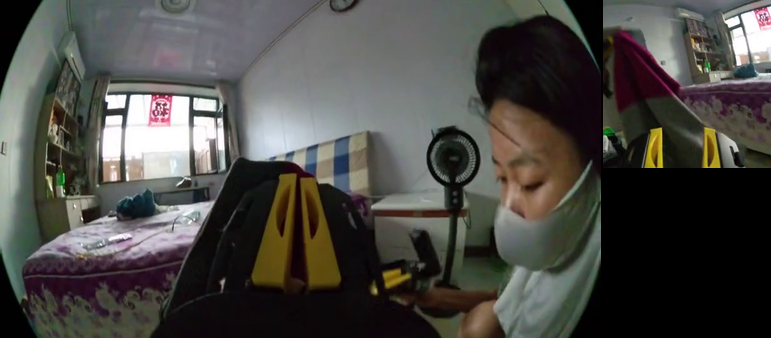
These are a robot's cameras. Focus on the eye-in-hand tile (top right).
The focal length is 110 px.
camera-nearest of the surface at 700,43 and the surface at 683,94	the surface at 683,94
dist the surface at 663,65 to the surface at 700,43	1.31 metres
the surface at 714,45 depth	3.67 metres
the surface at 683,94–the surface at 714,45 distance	2.95 metres
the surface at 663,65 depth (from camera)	2.87 metres
